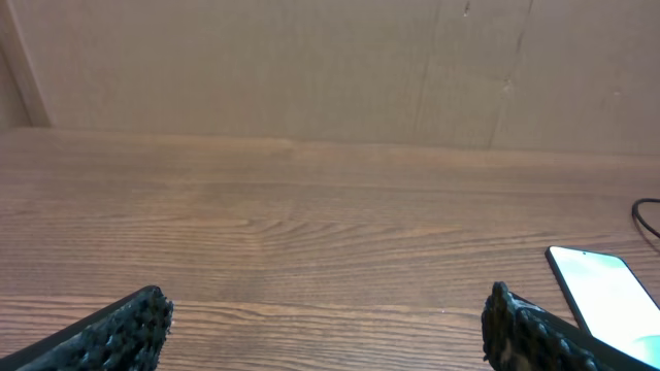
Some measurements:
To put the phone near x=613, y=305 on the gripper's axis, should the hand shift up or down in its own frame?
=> Down.
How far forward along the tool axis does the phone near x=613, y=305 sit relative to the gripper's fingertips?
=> 15.6 centimeters.
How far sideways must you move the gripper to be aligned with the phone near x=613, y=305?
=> Right 26.0 centimeters.
